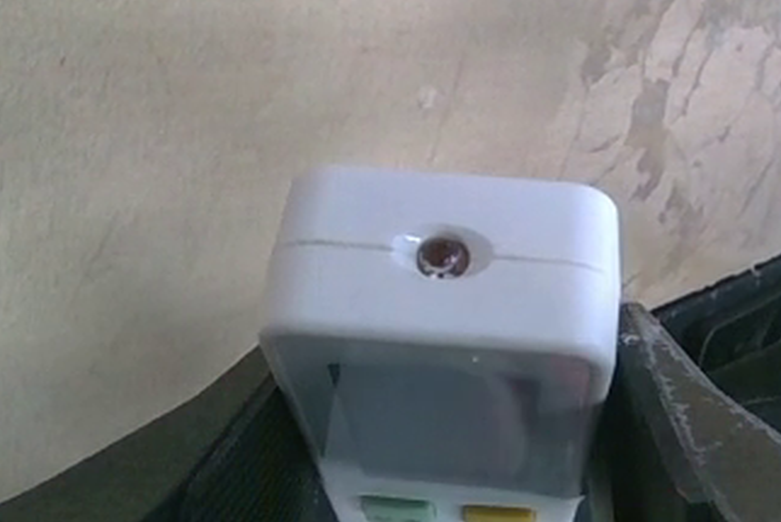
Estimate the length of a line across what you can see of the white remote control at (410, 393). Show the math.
Real span ≈ 3.3 cm
Endpoints: (280, 382), (597, 409)
Span in pixels = √((597 − 280)² + (409 − 382)²) = 318 px
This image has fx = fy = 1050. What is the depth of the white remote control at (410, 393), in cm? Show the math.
Distance from the camera = focal length × real span / span in pixels = 1050 × 3.3 / 318 = 10.9 cm
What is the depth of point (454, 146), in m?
0.29
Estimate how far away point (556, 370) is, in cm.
10.1
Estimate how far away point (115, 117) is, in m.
0.20
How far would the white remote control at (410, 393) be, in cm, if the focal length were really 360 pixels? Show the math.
Distance from the camera = focal length × real span / span in pixels = 360 × 3.3 / 318 = 3.7 cm
